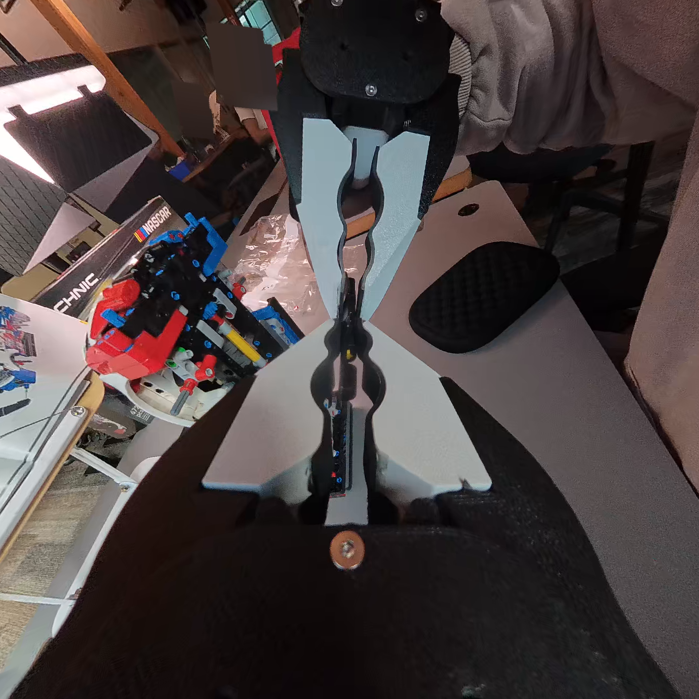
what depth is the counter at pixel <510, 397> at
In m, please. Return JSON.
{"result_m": 0.296}
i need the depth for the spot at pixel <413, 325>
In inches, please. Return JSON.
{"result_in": 15.8}
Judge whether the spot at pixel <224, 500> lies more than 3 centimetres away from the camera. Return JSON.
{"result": true}
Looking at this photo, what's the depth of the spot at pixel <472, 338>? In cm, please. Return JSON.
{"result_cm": 34.1}
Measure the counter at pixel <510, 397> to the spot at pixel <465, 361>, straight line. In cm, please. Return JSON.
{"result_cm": 6.5}
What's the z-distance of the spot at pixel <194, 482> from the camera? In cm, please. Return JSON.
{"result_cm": 6.4}
